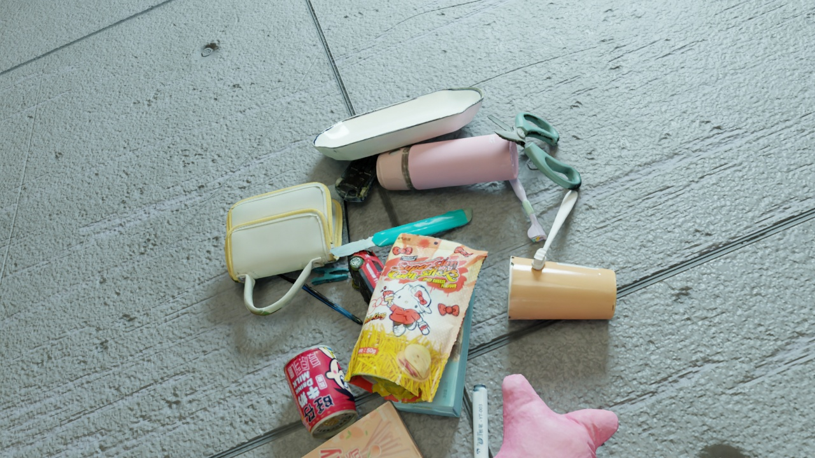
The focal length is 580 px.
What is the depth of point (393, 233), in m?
0.80
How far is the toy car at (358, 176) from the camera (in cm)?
88.0
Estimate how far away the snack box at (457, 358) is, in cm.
71.6
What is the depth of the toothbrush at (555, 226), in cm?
73.9
